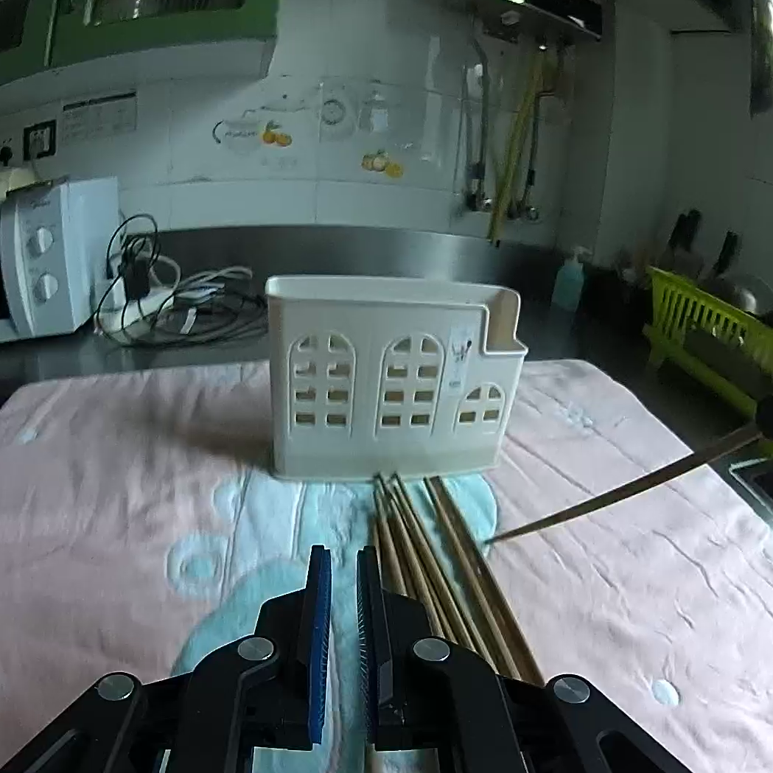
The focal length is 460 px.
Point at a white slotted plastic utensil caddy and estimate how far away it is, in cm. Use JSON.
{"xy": [388, 372], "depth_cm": 31.0}
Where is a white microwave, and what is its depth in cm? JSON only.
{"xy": [12, 269], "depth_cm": 51.4}
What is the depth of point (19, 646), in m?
0.194
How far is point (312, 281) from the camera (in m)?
0.328
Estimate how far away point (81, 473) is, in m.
0.332
